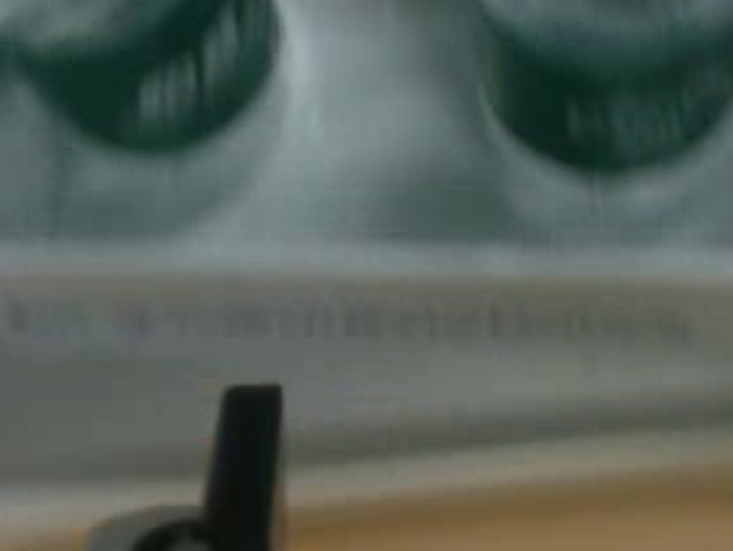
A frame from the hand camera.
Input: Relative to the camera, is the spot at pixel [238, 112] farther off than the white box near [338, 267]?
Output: Yes
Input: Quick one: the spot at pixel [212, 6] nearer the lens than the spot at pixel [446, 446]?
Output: Yes
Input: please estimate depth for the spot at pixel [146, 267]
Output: 31.5 centimetres
